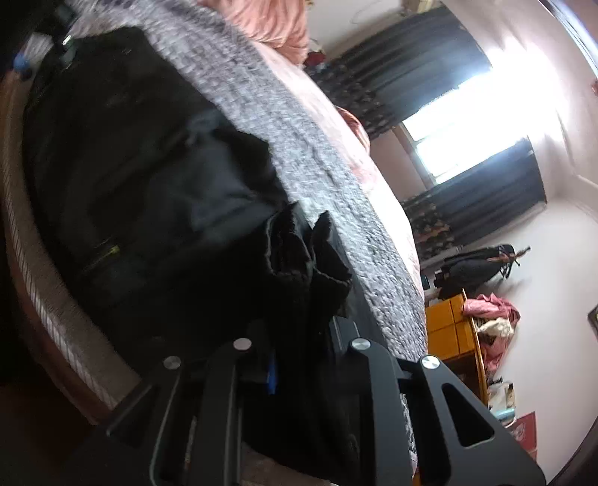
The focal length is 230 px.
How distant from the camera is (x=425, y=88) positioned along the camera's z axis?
7.126 feet

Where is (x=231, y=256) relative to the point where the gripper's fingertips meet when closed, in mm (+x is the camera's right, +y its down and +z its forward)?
(-53, -28, 42)

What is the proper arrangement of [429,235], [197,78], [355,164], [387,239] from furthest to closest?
[429,235] > [355,164] > [387,239] > [197,78]

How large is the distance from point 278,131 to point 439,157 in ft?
10.740

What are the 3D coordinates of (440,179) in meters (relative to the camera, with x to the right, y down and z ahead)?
(2.077, -0.977, 2.855)

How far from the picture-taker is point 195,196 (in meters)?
0.166

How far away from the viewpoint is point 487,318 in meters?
1.622

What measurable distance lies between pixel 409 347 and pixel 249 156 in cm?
52.6

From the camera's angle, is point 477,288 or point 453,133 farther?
point 453,133

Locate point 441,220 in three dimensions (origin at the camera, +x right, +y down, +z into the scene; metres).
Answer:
(2.095, -0.367, 2.942)

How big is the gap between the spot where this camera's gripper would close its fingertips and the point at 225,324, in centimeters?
6.4

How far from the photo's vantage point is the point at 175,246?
0.469ft

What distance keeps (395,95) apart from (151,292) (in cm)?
329.9

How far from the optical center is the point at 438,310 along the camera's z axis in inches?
83.04

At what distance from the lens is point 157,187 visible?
0.143 meters

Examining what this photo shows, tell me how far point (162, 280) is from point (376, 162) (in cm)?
328.1

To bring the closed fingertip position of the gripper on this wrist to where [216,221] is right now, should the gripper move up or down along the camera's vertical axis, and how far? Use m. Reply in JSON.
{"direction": "up", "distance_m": 0.055}

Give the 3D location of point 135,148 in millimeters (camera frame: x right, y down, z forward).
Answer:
(-130, -76, 135)

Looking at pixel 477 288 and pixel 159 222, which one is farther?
pixel 477 288

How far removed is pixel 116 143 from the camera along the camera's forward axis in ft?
0.406

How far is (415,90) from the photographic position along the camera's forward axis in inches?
88.22

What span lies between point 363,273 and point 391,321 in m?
0.123

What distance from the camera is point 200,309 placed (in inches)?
5.79

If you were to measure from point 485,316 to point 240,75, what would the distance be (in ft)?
8.276

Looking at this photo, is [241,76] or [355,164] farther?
[355,164]

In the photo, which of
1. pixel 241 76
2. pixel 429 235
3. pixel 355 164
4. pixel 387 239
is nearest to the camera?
pixel 241 76

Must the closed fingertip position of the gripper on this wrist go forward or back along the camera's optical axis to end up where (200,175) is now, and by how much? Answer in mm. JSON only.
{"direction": "forward", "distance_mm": 46}
